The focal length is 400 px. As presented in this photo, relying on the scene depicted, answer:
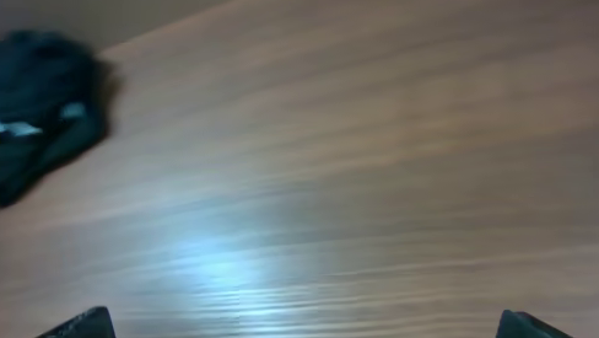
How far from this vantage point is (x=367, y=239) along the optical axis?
41.3 cm

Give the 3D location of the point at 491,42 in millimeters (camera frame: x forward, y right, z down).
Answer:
(456, 223, -146)

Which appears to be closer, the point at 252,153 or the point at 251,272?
the point at 251,272

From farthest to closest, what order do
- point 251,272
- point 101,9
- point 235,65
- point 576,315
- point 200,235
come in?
1. point 101,9
2. point 235,65
3. point 200,235
4. point 251,272
5. point 576,315

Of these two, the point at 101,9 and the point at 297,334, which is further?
the point at 101,9

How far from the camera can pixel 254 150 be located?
0.533m

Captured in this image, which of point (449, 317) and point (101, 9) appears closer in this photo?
point (449, 317)

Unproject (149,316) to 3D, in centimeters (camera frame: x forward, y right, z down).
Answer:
(48.5, -18.3, 18.0)

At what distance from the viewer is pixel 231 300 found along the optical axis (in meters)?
0.447

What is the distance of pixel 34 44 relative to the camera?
702mm

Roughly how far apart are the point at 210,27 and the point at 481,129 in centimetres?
49.2

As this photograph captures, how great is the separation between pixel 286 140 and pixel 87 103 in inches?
15.27

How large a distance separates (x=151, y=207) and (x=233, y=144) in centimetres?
14.7

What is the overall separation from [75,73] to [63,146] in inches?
4.97

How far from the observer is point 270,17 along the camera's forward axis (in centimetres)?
64.4

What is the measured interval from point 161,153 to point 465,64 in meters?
0.439

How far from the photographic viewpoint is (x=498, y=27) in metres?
0.461

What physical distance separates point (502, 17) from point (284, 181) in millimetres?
324

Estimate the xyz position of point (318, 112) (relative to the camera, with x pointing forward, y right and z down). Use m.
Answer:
(0.516, 0.025, -0.072)

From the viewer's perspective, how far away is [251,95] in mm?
583

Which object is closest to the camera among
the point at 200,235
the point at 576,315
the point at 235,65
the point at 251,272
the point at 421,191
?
the point at 576,315

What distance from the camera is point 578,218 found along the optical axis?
13.37 inches

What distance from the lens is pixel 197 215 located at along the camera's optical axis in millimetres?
525
